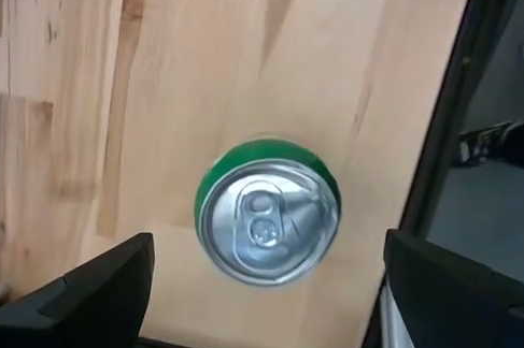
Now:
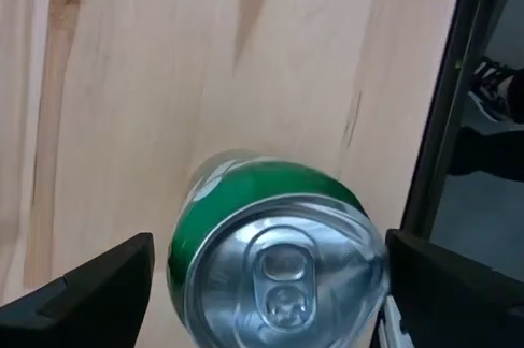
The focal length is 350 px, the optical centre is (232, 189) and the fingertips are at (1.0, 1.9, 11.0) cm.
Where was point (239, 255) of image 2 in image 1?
[233, 200]
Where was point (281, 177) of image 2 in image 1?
[263, 149]
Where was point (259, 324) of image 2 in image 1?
[249, 245]
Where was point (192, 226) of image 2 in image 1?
[206, 183]
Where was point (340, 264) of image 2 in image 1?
[296, 203]
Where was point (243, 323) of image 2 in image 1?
[239, 245]
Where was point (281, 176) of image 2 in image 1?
[264, 148]
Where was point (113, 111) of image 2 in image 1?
[165, 102]
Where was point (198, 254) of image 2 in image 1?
[207, 200]
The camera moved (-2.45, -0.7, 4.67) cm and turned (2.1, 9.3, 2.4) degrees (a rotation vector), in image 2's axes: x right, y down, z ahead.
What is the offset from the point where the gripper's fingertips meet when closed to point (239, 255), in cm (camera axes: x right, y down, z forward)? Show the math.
Same point in image 1: (233, 200)
Lens distortion: small
Without the rotation = (233, 200) rotated by (-2.1, -9.3, -2.4) degrees = (176, 214)
Disparity in x = 176 - 239 = -63 px
Pixels from centre = 176 - 232 = -56 px
Depth = (focal length × move right - pixels from centre × move ahead) / disparity = (350 × (-2.45) - (-56) × 4.67) / (-63) = (-857.5 - (-261.52)) / (-63) = -595.98 / (-63) = 9.5 cm
Right of the camera = (x - centre x) × depth / focal length = (239 - 232) × 9.5 / 350 = 0.2 cm
Down from the camera = (y - centre y) × depth / focal length = (255 - 189) × 9.5 / 350 = 1.8 cm
Offset = (right, down, depth) - fingertips = (0.2, 1.8, 9.5) - (1.0, 1.9, 11.0) = (-0.8, -0.1, -1.5) cm
If I closed now, would that point be between the fingertips? yes
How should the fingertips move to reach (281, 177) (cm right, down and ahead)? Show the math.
Same point in image 1: (263, 149)
Lens distortion: small
Without the rotation = (263, 149) rotated by (-2.1, -9.3, -2.4) degrees = (205, 162)
Disparity in x = 205 - 281 = -76 px
Pixels from centre = 205 - 232 = -27 px
Depth = (focal length × move right - pixels from centre × move ahead) / disparity = (350 × (-2.45) - (-27) × 4.67) / (-76) = (-857.5 - (-126.09)) / (-76) = -731.41 / (-76) = 9.6 cm
Right of the camera = (x - centre x) × depth / focal length = (281 - 232) × 9.6 / 350 = 1.3 cm
Down from the camera = (y - centre y) × depth / focal length = (177 - 189) × 9.6 / 350 = -0.3 cm
Offset = (right, down, depth) - fingertips = (1.3, -0.3, 9.6) - (1.0, 1.9, 11.0) = (0.3, -2.2, -1.4) cm
If I closed now, would that point be between the fingertips? no
